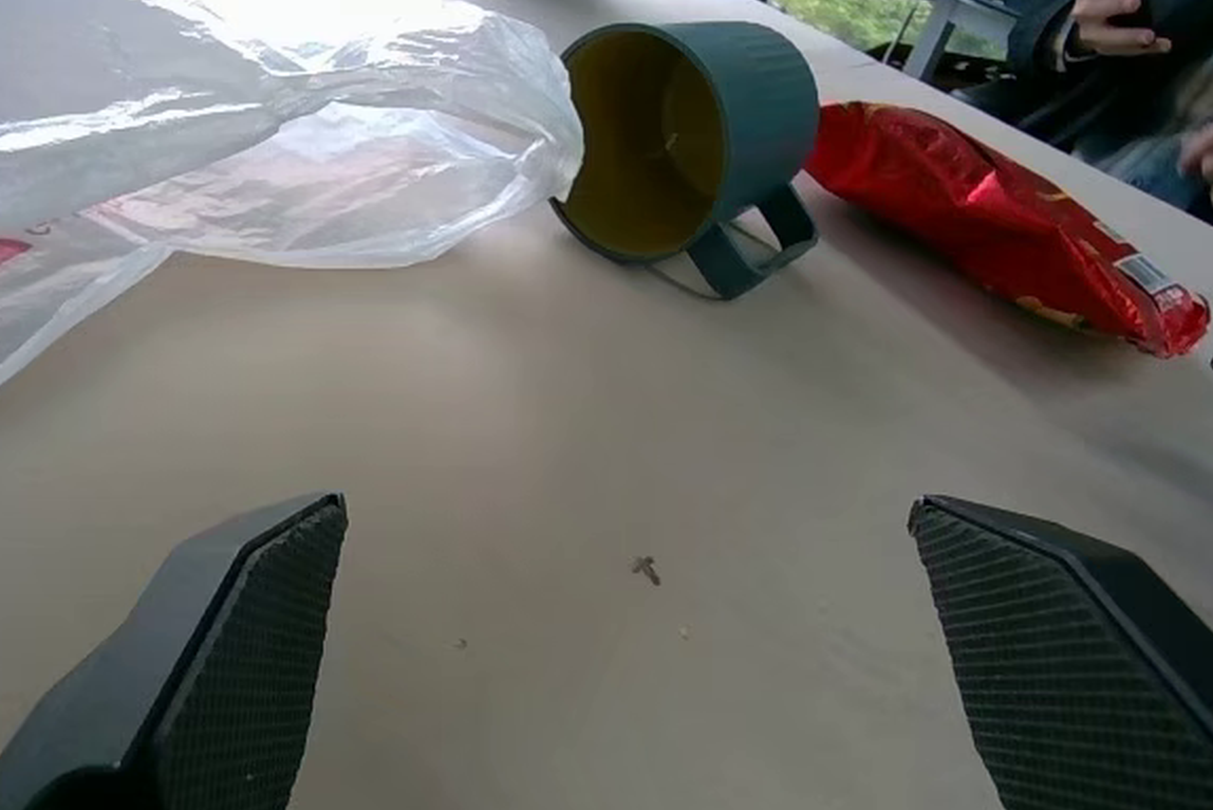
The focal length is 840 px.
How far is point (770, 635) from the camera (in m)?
0.18
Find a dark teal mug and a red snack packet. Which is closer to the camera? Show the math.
Dark teal mug: pixel (734, 125), depth ≈ 25.0 cm
Red snack packet: pixel (892, 159), depth ≈ 34.9 cm
Depths: 25.0 < 34.9
Closer to the camera: dark teal mug
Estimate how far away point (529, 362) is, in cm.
22.7
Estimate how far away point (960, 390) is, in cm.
28.0
